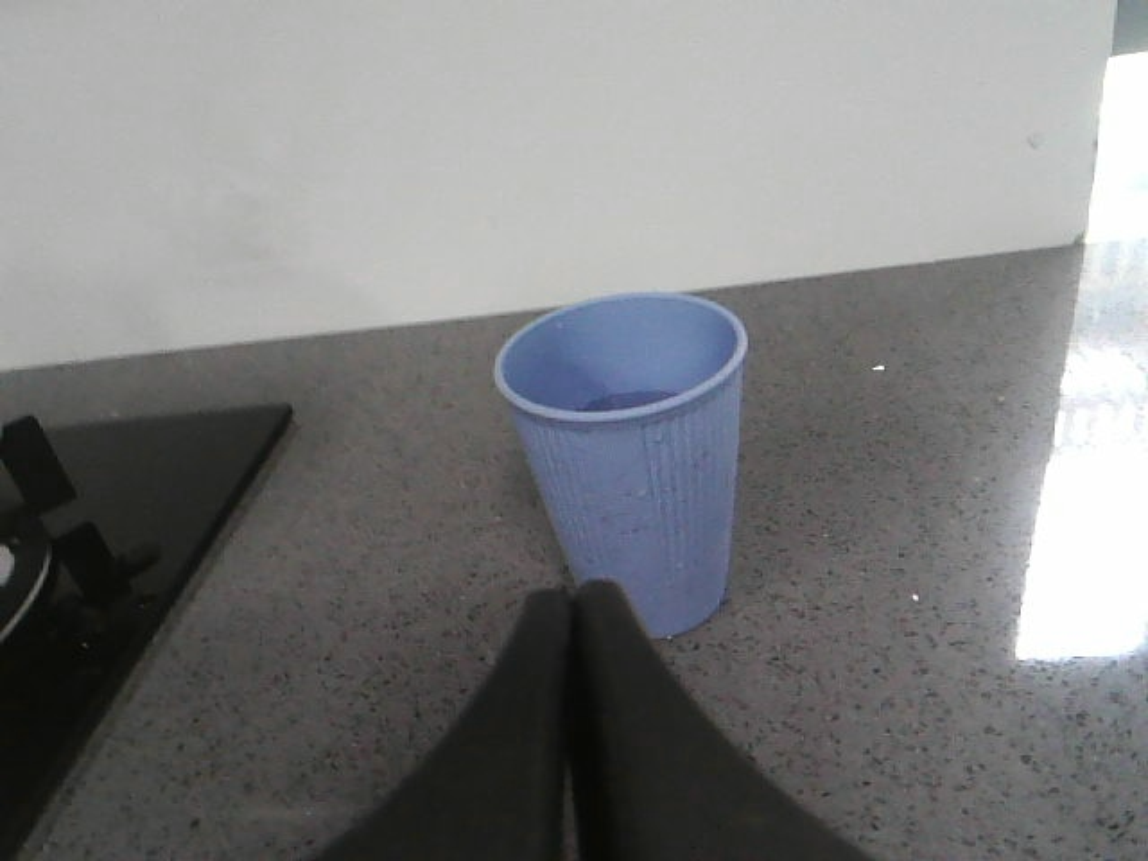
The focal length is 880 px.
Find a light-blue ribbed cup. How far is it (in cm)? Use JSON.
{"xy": [619, 386], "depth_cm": 32.9}
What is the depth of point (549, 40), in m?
0.48
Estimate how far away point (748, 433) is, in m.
0.42
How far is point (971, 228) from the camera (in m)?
0.52
